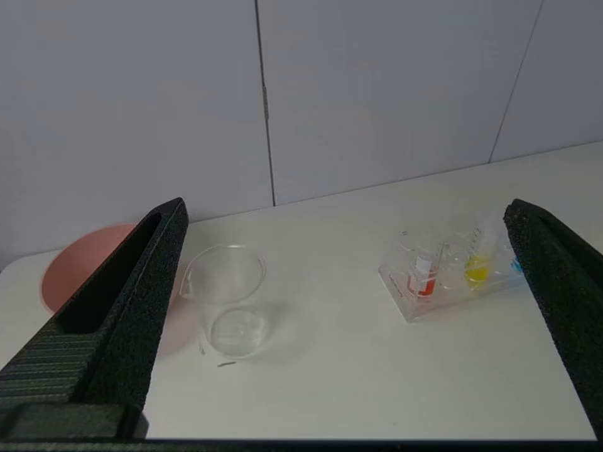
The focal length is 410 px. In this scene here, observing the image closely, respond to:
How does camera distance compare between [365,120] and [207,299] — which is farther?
[365,120]

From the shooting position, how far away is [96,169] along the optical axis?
52.2 centimetres

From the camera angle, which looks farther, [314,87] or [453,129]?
[453,129]

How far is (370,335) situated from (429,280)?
0.10 metres

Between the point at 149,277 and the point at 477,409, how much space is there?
41.7 centimetres

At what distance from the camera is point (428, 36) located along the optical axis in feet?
1.73

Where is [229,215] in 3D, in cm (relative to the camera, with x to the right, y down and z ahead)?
(-11.1, -1.7, 63.4)

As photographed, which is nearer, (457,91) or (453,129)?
(457,91)

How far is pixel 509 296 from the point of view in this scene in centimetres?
50.5

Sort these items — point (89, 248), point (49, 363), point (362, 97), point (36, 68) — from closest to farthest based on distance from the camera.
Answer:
point (49, 363) → point (36, 68) → point (89, 248) → point (362, 97)

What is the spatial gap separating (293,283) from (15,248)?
38.5 cm

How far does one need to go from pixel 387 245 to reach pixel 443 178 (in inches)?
7.52

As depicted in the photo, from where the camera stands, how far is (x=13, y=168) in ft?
1.61

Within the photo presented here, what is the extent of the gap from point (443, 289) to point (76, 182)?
482 mm

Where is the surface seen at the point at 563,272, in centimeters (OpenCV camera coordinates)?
(6.0, 1.1, 9.0)

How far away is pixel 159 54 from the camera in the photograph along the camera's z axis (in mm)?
453

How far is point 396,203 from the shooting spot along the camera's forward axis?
25.28 inches

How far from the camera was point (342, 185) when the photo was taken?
2.159ft

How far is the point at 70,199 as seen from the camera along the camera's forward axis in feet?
1.77

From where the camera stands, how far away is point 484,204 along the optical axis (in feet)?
2.07

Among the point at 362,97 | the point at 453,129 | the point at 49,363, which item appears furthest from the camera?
the point at 453,129

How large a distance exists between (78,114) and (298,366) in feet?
1.25

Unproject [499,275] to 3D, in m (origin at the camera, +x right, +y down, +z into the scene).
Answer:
(0.246, 0.062, 0.493)
